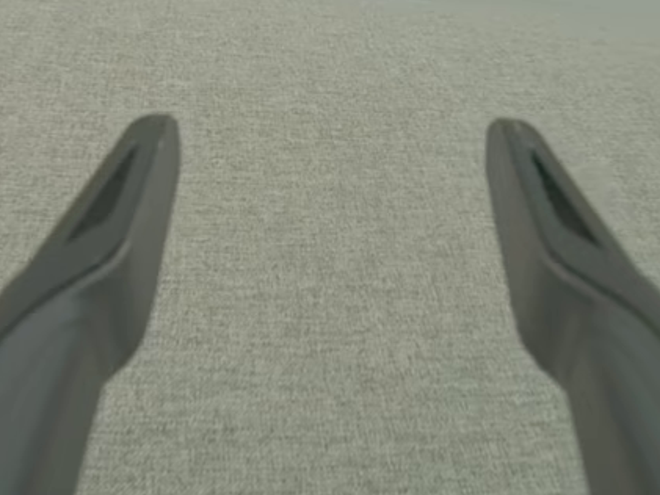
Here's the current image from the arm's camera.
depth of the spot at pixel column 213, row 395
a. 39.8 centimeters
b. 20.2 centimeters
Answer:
b
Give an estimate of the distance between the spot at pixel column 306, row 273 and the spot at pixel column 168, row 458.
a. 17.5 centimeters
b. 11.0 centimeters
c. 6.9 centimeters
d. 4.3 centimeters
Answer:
c
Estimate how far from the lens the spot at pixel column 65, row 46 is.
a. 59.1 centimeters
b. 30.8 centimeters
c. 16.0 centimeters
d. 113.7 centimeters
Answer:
b
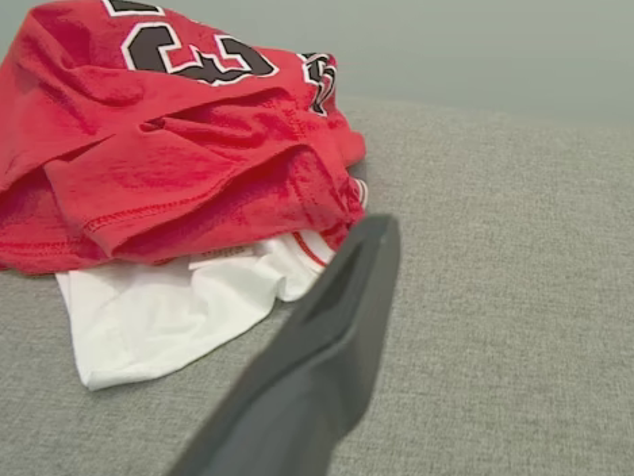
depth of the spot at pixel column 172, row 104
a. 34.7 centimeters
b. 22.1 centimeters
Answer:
a
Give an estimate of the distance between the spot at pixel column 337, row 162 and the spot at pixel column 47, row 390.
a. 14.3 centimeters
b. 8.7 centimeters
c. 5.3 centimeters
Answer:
a
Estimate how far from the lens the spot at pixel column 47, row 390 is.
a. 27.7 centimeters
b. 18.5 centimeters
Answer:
a
